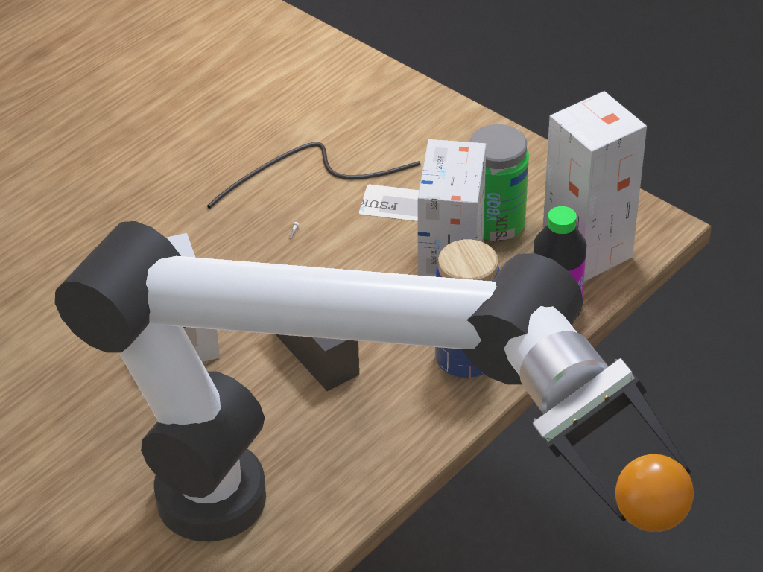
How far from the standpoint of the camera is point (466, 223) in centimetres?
200.0

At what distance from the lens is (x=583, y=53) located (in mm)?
3543

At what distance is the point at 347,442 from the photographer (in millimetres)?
1946

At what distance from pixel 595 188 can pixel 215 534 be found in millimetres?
558

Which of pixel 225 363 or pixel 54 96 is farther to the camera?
pixel 54 96

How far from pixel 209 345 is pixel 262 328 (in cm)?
31.2

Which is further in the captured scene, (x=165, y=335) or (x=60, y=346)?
(x=60, y=346)

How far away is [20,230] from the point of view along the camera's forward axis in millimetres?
2188

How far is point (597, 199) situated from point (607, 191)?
15mm

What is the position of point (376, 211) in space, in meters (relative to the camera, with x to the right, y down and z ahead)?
(-0.006, -0.089, 2.202)

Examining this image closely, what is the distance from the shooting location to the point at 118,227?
5.695ft

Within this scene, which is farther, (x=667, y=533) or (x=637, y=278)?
(x=667, y=533)

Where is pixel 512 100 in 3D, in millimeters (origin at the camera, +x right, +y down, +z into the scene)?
(242, -343, 3444)

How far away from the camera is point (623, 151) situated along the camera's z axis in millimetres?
2005

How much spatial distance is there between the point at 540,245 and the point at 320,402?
292mm

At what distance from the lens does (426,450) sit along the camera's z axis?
193.6 cm

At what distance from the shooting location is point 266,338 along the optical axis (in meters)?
2.056
